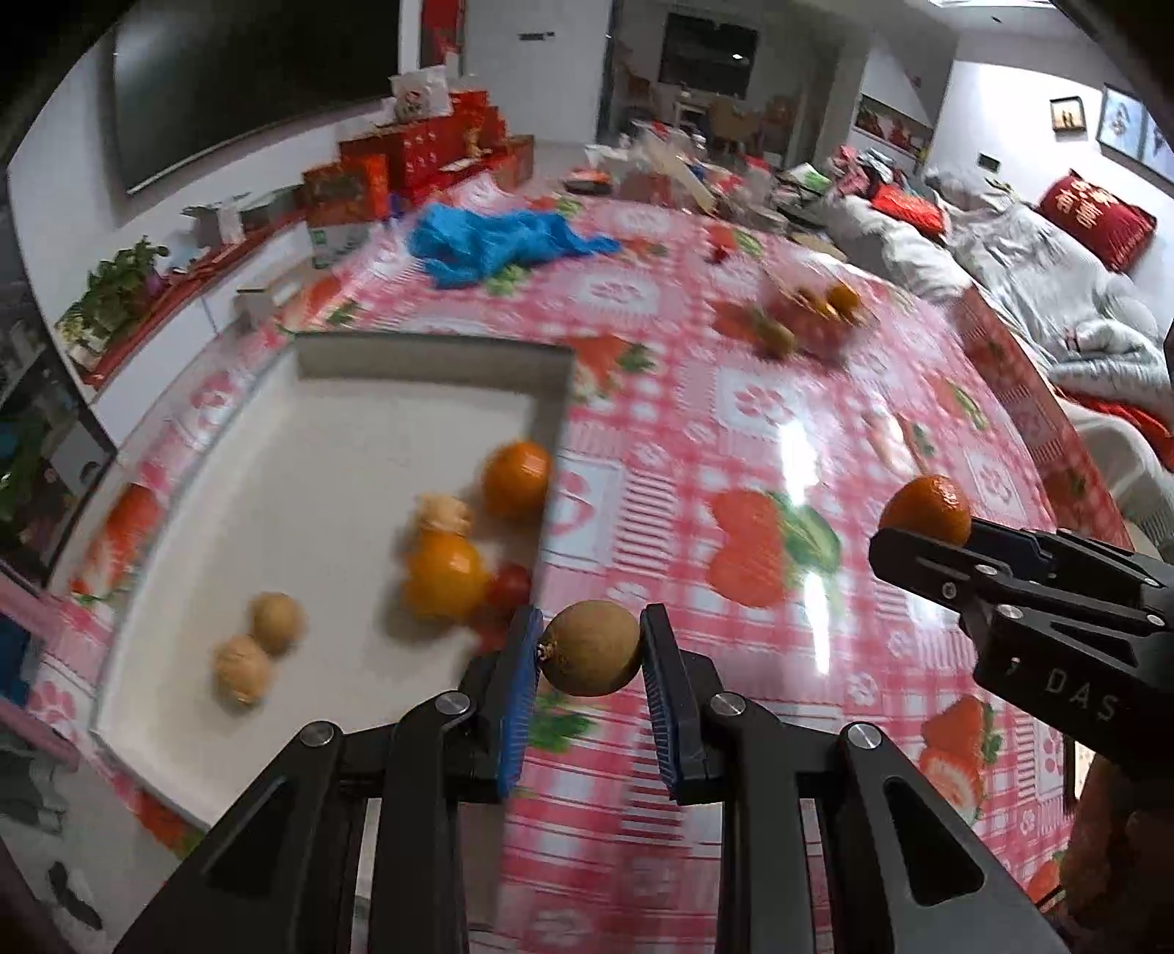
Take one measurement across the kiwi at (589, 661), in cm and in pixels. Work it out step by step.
Real span ≈ 2.4 cm
Edges: (589, 600), (589, 696)
Apparent span = 696 - 600 = 96 px
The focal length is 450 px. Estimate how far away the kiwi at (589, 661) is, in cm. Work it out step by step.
Depth = focal length × real span / apparent span = 450 × 2.4 / 96 = 11.2 cm
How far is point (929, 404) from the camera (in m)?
0.347
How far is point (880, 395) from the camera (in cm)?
33.9
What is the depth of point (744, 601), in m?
0.210
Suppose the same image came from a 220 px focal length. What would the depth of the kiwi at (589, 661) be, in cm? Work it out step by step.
Depth = focal length × real span / apparent span = 220 × 2.4 / 96 = 5.5 cm
